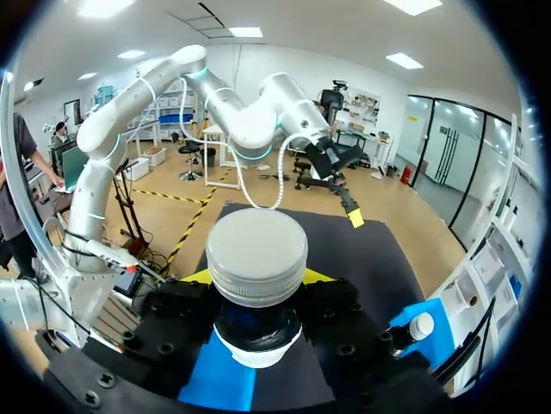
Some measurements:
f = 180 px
<question>Judging by the image, how wide do you think the cap at x=256, y=246 is? No need to be exact. Say it as you would aloud.</question>
<answer>forty-two millimetres</answer>
<question>Checking: how far is the cap at x=256, y=246 from my camera right now? No need to be exact. Say it as you would aloud.</question>
<answer>seventy-four millimetres</answer>
